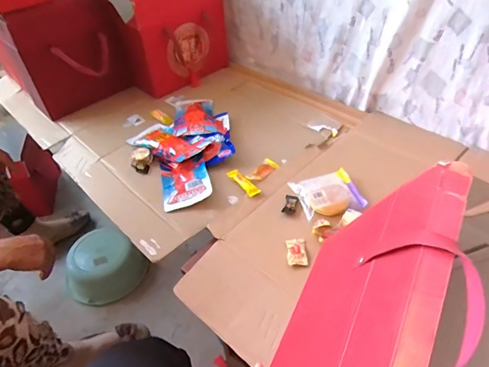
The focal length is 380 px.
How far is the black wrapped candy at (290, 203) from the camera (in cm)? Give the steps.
Opposite edges: (293, 195), (287, 214)
Physical size ~ 3.8 cm
Size in the image = sqrt((293 - 287)**2 + (214 - 195)**2) = 20 px
Distance = focal length * physical size / size in the image = 380 * 3.8 / 20 = 72.2 cm
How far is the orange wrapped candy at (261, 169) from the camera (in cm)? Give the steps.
Opposite edges: (250, 180), (274, 161)
Physical size ~ 6.2 cm
Size in the image = sqrt((274 - 250)**2 + (180 - 161)**2) = 31 px
Distance = focal length * physical size / size in the image = 380 * 6.2 / 31 = 76.0 cm
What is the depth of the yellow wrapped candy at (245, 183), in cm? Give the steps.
Opposite edges: (229, 171), (257, 195)
Physical size ~ 7.3 cm
Size in the image = sqrt((257 - 229)**2 + (195 - 171)**2) = 37 px
Distance = focal length * physical size / size in the image = 380 * 7.3 / 37 = 75.0 cm
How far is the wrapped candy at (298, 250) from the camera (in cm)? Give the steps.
Opposite edges: (297, 238), (297, 265)
Physical size ~ 4.5 cm
Size in the image = 265 - 238 = 27 px
Distance = focal length * physical size / size in the image = 380 * 4.5 / 27 = 63.3 cm
